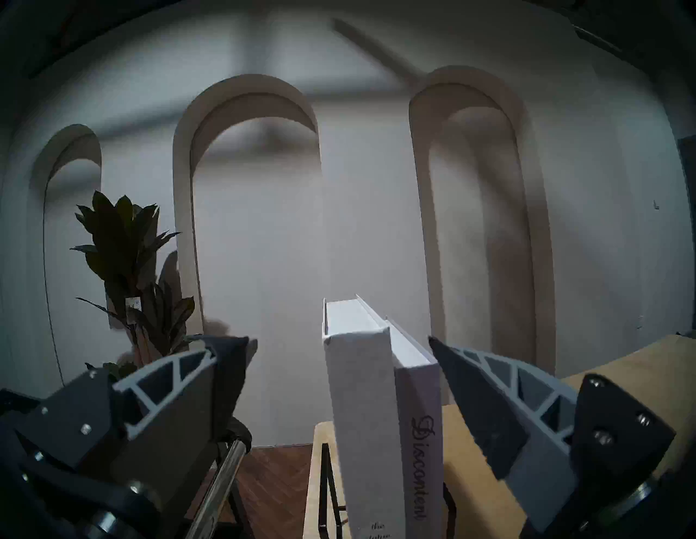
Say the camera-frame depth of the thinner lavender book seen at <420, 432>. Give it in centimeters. Approximately 16.8 cm.
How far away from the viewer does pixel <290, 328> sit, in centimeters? Approximately 153.5 cm.
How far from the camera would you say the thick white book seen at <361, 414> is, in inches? Approximately 6.0 in.
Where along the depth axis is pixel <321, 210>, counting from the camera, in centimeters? Approximately 152.7 cm.
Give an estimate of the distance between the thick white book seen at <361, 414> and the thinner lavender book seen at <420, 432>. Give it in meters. Approximately 0.049 m.
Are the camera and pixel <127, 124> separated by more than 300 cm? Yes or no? No.
